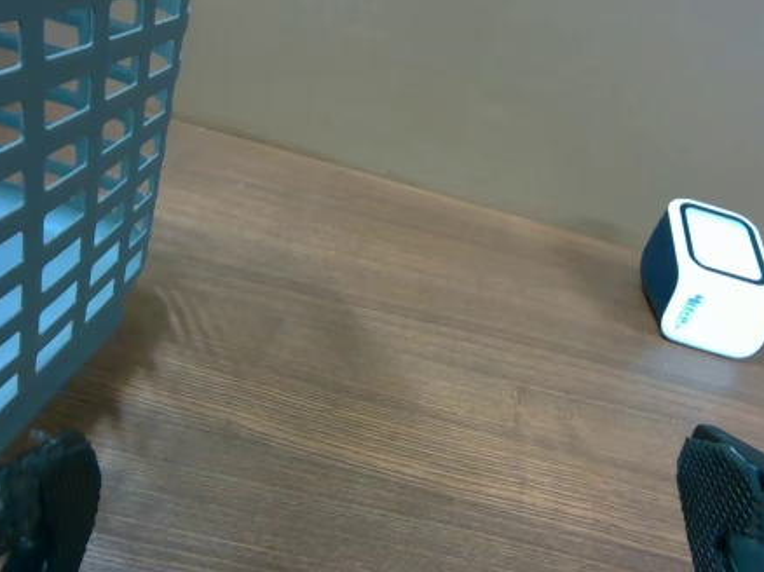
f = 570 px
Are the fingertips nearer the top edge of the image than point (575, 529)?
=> Yes.
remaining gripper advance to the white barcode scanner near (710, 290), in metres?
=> About 0.328 metres.
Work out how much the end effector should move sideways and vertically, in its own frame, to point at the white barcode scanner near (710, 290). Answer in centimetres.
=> 25.6 centimetres right / 15.1 centimetres down.
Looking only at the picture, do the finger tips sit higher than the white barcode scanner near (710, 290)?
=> No.
